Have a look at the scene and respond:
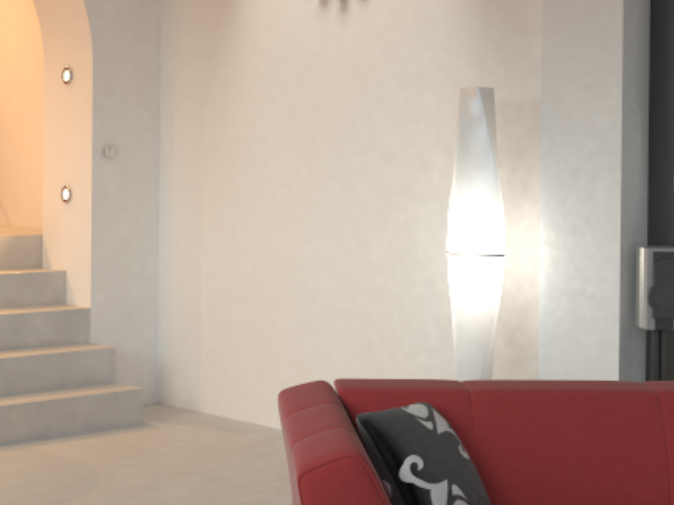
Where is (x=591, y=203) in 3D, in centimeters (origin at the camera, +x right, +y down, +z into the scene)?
(106, -21, 596)

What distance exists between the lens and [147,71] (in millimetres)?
8182

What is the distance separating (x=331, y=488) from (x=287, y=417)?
59cm

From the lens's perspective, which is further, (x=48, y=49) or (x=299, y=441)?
(x=48, y=49)

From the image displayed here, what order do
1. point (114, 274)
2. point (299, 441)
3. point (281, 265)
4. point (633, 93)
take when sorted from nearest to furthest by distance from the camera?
point (299, 441)
point (633, 93)
point (281, 265)
point (114, 274)

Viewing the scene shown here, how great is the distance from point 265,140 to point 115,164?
1.00 meters

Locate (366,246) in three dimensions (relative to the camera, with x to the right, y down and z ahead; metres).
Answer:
(0.14, -0.03, 7.14)

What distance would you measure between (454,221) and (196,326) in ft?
8.14

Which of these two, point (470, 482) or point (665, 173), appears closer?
point (470, 482)

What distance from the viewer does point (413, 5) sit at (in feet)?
22.5

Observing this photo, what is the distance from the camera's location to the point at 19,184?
30.7ft

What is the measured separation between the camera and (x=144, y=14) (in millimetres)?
8145

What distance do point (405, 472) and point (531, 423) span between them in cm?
59

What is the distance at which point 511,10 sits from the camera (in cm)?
645

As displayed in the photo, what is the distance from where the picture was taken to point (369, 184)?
711cm

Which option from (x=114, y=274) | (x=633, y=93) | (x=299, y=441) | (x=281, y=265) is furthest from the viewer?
(x=114, y=274)

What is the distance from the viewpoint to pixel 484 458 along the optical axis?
4.38 meters

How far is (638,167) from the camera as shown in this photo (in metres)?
5.94

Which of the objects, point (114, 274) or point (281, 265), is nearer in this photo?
point (281, 265)

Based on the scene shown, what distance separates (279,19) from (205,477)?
256 cm

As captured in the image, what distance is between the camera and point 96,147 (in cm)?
795

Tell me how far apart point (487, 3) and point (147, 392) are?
3.24 metres

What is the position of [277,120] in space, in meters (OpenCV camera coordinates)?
(-0.32, -0.72, 7.56)
